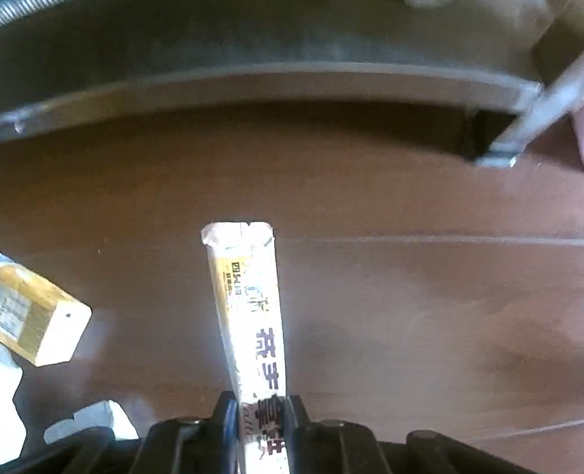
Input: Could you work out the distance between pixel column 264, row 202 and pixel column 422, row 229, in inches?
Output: Roughly 4.4 inches.
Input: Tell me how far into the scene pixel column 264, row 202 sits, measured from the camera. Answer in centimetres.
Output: Roughly 29.1 centimetres.
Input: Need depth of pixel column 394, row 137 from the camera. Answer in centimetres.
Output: Roughly 30.2 centimetres.
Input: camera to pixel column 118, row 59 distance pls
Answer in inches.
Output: Roughly 7.7 inches.
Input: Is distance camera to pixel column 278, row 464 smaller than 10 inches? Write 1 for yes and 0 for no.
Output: 1
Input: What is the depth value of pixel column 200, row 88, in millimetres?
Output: Roughly 204 millimetres.
